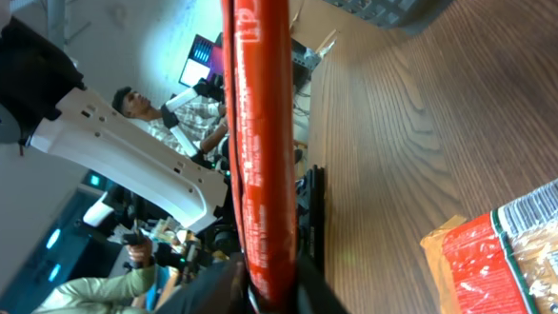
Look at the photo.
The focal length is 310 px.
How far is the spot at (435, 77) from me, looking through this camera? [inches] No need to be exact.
The spot at (435, 77) is at a depth of 15 in.
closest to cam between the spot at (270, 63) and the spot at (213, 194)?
Of the spot at (270, 63) and the spot at (213, 194), the shallower in depth is the spot at (270, 63).
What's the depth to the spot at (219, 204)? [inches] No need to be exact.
The range from the camera to the spot at (219, 204) is 14 in.
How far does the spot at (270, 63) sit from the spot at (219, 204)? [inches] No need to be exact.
The distance of the spot at (219, 204) from the spot at (270, 63) is about 12 in.
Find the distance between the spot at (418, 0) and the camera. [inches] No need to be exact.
The distance from the camera to the spot at (418, 0) is 16 in.
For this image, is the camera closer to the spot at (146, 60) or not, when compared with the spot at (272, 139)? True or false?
False
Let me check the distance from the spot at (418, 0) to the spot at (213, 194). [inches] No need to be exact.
distance from the spot at (418, 0) to the spot at (213, 194) is roughly 14 in
